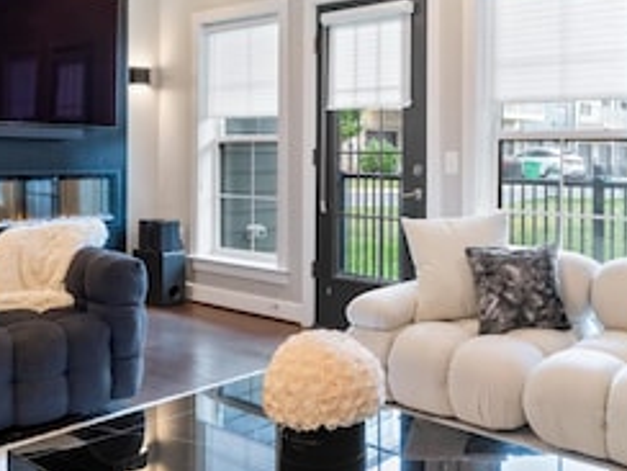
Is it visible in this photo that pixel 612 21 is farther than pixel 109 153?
No

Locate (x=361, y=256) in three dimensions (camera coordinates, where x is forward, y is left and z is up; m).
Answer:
(4.89, -0.34, -0.12)

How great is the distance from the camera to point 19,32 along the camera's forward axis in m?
5.22

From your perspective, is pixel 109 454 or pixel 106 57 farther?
pixel 106 57

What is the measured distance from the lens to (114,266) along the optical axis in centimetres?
357

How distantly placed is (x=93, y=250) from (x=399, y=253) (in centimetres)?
181

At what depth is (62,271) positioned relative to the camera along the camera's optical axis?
12.5 ft

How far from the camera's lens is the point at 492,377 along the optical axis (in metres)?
3.00

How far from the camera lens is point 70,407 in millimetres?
3523

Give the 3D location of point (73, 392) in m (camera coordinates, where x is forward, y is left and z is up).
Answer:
(3.50, 1.02, -0.66)

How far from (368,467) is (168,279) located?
3876mm

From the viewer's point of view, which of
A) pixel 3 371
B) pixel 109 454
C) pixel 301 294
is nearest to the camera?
pixel 109 454

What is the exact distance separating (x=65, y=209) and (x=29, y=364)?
261 centimetres

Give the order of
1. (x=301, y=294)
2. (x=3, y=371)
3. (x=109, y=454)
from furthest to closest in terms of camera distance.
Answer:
(x=301, y=294)
(x=3, y=371)
(x=109, y=454)

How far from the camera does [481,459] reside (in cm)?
229

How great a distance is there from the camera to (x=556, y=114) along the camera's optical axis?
3832mm

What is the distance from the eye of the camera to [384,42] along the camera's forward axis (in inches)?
179

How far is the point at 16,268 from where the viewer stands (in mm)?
3814

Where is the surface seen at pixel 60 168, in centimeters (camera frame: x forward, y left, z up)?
(571, 183, 53)

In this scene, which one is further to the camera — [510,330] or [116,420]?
[510,330]

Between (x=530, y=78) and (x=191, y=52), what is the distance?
3090 mm

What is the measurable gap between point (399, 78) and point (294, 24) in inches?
40.9

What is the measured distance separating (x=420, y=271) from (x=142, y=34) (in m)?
3.73
